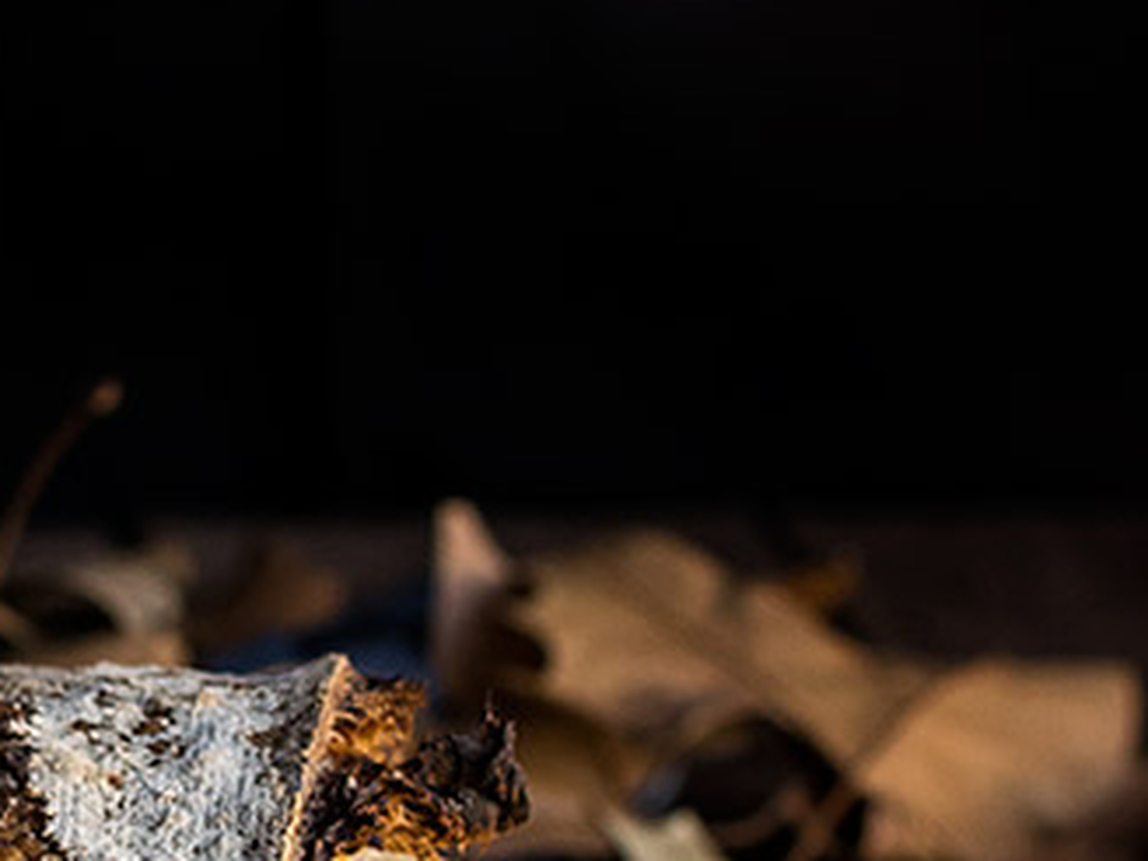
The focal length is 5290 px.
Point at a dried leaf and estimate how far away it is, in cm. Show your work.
Pixel: (838, 694)
Opposite edges: (526, 596), (1121, 796)
Apparent size = sqrt((1121 - 526)^2 + (796 - 596)^2) = 628 px
Real size: about 11.6 cm
Depth = focal length * real size / apparent size = 5290 * 11.6 / 628 = 97.7 cm
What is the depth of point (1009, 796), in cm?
97.4
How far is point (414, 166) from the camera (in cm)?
136.2
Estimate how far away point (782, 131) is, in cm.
135.8
